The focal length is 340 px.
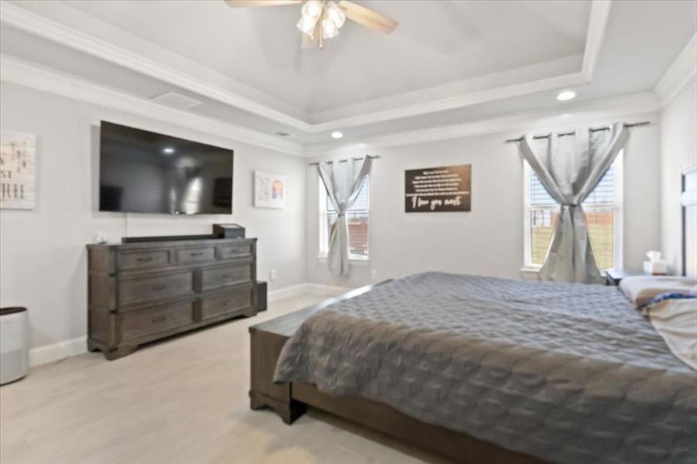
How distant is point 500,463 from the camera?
4.73 feet

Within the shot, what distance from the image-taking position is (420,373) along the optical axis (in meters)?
1.57

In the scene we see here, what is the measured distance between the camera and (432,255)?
472 centimetres

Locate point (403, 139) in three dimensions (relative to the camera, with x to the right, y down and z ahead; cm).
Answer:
(79, -133, 488)

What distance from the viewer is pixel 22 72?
9.16ft

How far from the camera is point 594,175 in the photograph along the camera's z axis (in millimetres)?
3656

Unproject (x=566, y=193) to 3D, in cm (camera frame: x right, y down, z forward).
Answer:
(244, -43, 379)

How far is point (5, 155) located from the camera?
272cm

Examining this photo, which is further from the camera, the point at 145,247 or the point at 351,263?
the point at 351,263

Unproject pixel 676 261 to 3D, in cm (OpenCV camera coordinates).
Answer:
(293, 27, 303)

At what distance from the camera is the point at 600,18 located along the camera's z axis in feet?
7.43

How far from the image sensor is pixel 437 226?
467 cm

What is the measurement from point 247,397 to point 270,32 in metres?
3.35

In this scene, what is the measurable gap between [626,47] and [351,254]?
3920 mm

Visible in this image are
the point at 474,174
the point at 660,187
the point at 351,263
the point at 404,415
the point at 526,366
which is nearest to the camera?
the point at 526,366

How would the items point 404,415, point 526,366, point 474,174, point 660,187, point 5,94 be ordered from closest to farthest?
1. point 526,366
2. point 404,415
3. point 5,94
4. point 660,187
5. point 474,174

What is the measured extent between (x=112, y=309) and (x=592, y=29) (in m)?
4.46

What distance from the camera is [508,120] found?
4.12 meters

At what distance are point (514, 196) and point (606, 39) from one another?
6.43 ft

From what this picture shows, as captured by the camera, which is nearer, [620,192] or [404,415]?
[404,415]

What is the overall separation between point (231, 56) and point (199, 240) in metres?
1.99

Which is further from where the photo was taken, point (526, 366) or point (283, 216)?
point (283, 216)

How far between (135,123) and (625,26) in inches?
169
